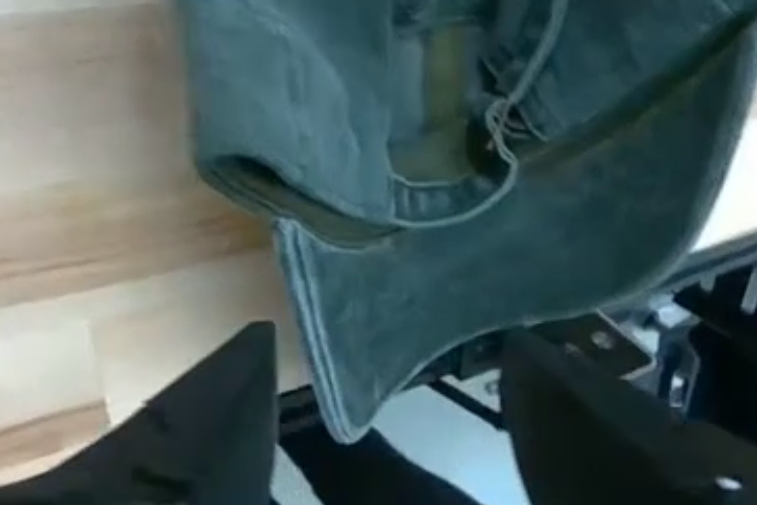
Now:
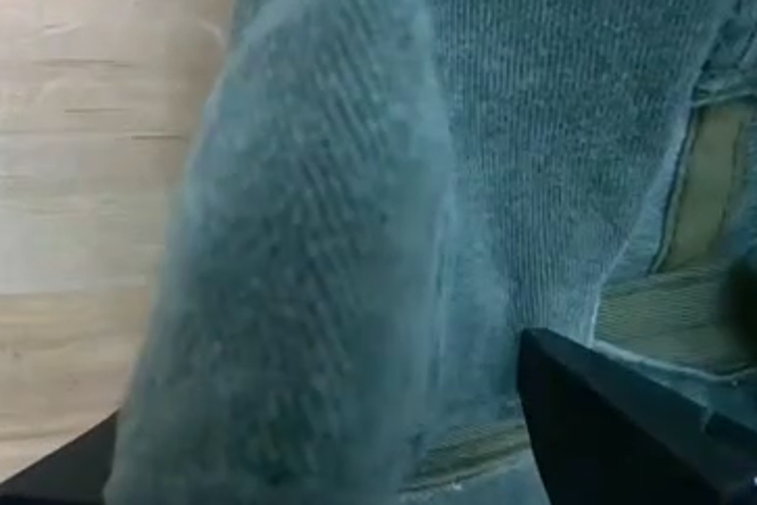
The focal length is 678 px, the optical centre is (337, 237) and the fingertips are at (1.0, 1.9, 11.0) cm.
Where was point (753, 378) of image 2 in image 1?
[468, 180]
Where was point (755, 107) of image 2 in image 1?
[458, 28]
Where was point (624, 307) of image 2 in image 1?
[404, 151]
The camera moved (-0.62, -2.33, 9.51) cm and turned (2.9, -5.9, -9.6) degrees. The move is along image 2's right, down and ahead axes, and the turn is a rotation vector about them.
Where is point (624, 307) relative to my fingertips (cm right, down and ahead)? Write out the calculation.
In image 1: (404, 151)
Lens distortion: small
Without the rotation = (404, 151) rotated by (-2.9, 5.9, 9.6) degrees = (485, 203)
Shift in x = 485 - 624 = -139 px
Pixels from centre = 485 - 337 = 148 px
Depth = (focal length · move right - pixels from centre · move ahead) / shift = (678 · (-0.62) - 148 · 9.51) / (-139) = (-420.36 - 1407.48) / (-139) = -1827.84 / (-139) = 13.1 cm
Right of the camera = (x - centre x) · depth / focal length = (624 - 337) · 13.1 / 678 = 5.5 cm
Down from the camera = (y - centre y) · depth / focal length = (307 - 237) · 13.1 / 678 = 1.4 cm
Offset = (right, down, depth) - fingertips = (5.5, 1.4, 13.1) - (1.0, 1.9, 11.0) = (4.5, -0.5, 2.1) cm
If I closed now, would that point be between the fingertips? no
